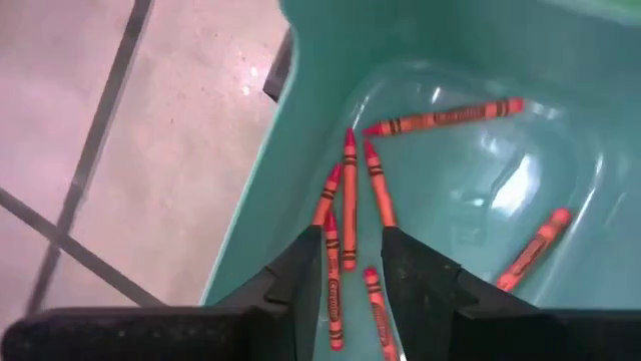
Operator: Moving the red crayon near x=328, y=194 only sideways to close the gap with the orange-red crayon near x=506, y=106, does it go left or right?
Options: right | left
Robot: right
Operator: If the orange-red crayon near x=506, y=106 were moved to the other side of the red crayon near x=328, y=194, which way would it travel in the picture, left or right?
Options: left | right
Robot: left
